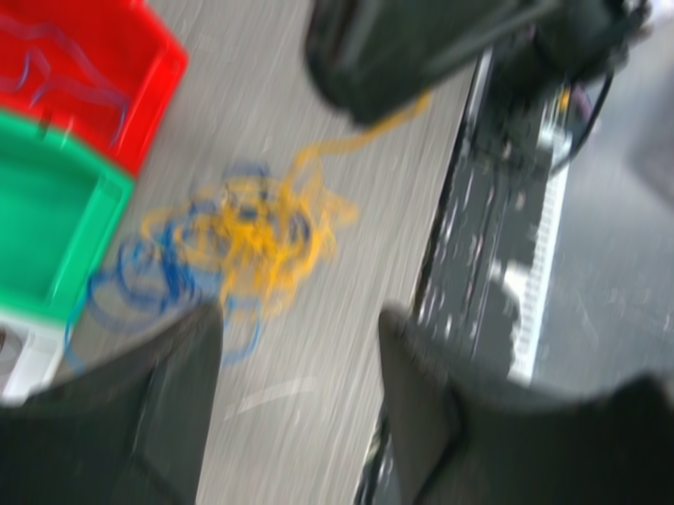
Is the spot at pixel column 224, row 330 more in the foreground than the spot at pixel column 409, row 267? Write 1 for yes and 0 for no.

1

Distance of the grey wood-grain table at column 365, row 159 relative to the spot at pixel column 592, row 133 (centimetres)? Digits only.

28.2

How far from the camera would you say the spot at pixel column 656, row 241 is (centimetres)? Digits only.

53.3

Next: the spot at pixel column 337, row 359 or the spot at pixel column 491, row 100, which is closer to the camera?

spot at pixel column 337, row 359

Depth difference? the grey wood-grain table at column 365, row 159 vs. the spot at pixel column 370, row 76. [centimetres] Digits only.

38.3

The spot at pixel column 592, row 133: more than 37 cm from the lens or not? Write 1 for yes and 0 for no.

1

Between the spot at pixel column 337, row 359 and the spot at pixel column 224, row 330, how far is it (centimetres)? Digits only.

10.1

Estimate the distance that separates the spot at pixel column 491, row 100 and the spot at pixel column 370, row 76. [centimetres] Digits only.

48.0

